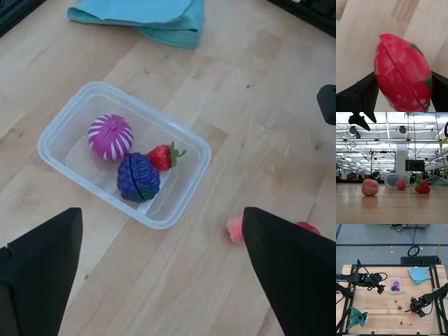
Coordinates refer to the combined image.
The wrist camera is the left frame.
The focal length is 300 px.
how wide is the purple berry at [137, 175], more than 0.03 m? yep
How wide must the gripper open to fit around the pink striped ball at [109, 136]? Tell me briefly. The pink striped ball at [109, 136] measures 0.053 m across.
Depth estimate for the pink striped ball at [109, 136], please. Use a full sentence. The camera sees the pink striped ball at [109, 136] at a depth of 0.348 m.
Any idea how far the purple berry at [137, 175] is from the pink striped ball at [109, 136]? Use a full sentence. As the crow flies, the purple berry at [137, 175] to the pink striped ball at [109, 136] is 0.057 m.
I want to know how far the small strawberry at [162, 158] is from the camera. Use a full sentence. The range from the camera to the small strawberry at [162, 158] is 0.361 m.
